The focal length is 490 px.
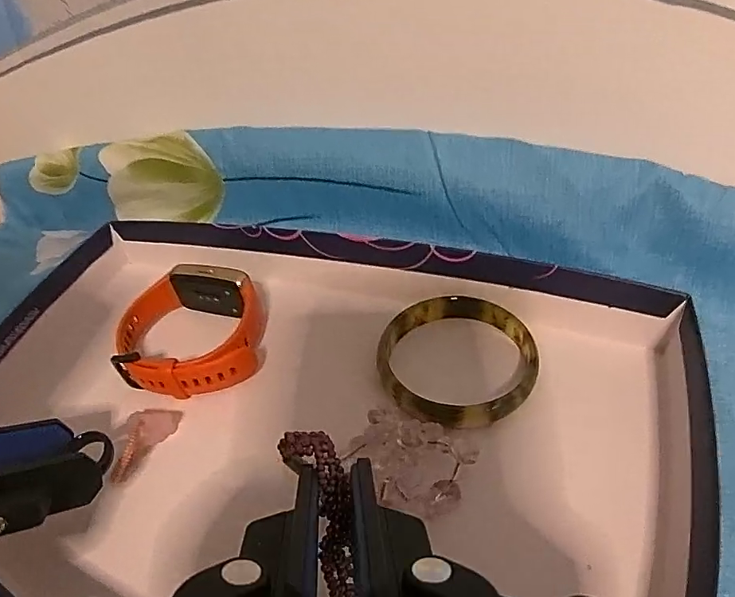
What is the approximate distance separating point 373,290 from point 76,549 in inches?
6.40

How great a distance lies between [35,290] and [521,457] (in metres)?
0.244

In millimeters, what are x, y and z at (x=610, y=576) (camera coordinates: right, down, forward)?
(76, 81, 117)

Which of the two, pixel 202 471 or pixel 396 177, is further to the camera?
pixel 396 177

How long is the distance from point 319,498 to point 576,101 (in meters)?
0.223

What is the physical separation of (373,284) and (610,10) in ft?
0.591

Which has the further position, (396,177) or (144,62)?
(144,62)

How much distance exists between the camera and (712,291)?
0.210 metres

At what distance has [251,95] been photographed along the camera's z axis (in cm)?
28.8

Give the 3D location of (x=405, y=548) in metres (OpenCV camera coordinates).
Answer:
(0.008, 0.048, 0.085)

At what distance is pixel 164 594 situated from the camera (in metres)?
0.124

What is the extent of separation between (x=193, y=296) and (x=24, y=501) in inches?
5.14

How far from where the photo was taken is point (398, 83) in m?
0.253

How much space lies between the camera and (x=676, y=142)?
0.687 feet

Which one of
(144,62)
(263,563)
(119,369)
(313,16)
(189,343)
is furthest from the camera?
(144,62)

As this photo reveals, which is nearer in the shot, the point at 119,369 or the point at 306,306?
the point at 119,369

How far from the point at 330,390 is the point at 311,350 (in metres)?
0.023

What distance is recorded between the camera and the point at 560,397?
17.0cm

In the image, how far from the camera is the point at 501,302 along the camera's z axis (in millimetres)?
198

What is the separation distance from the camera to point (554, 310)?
189 millimetres

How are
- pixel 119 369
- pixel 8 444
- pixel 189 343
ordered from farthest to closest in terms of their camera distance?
pixel 189 343 > pixel 119 369 > pixel 8 444

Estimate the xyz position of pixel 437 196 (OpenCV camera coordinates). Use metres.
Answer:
(0.037, -0.055, 0.255)

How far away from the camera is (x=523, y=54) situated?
0.715ft
